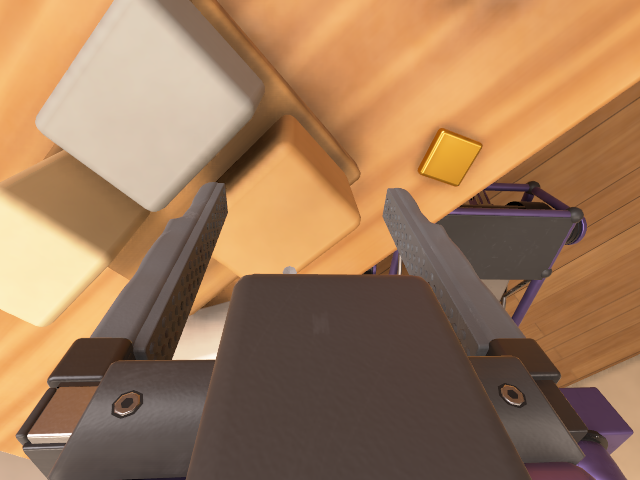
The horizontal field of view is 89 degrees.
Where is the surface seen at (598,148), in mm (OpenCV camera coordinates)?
(1020, -335, 1188)

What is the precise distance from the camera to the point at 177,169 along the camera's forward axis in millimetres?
193

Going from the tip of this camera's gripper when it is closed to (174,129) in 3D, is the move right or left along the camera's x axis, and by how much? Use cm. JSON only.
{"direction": "left", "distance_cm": 7.5}

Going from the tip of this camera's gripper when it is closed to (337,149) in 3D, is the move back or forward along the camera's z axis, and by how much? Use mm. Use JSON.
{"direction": "forward", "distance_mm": 119}

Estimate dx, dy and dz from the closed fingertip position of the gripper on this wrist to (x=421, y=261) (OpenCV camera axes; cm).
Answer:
(4.4, 2.8, -4.9)

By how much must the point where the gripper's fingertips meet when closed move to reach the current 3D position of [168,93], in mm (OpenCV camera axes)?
(-73, -57, 4)

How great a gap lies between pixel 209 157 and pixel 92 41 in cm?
7.4

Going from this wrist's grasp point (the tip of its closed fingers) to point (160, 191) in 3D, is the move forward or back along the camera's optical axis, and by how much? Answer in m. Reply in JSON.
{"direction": "forward", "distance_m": 0.033}

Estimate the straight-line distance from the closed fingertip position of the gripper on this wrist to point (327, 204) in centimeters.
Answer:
4.7

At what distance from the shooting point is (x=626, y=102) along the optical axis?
3.625 ft

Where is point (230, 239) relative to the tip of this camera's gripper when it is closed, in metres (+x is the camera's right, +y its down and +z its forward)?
(-0.055, 0.020, 0.055)

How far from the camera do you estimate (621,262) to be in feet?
4.915

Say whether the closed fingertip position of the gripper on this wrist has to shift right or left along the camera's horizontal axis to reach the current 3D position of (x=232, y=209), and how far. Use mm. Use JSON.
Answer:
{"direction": "left", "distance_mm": 50}

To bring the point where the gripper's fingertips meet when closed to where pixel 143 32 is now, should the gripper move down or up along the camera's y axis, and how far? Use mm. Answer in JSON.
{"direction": "up", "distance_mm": 79}

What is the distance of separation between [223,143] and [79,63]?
76 millimetres

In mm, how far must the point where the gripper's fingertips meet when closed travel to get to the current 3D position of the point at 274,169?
43

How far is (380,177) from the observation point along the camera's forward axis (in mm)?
336

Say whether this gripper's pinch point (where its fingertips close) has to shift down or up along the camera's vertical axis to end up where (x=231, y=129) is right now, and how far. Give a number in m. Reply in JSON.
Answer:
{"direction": "up", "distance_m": 0.042}

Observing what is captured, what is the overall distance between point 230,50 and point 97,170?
11.6 centimetres

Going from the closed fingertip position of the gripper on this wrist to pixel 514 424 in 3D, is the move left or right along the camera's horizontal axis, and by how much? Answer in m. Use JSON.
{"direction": "right", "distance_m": 0.039}
